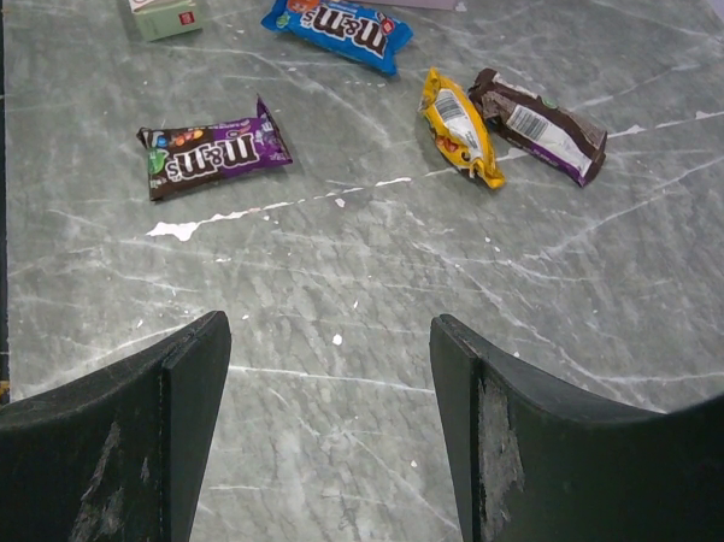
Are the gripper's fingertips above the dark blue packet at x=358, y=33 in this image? no
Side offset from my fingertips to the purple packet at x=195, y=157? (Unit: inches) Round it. left: 5 inches
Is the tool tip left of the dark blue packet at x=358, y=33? yes
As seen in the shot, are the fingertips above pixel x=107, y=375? yes
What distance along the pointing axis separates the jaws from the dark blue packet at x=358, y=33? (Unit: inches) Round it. 14 inches
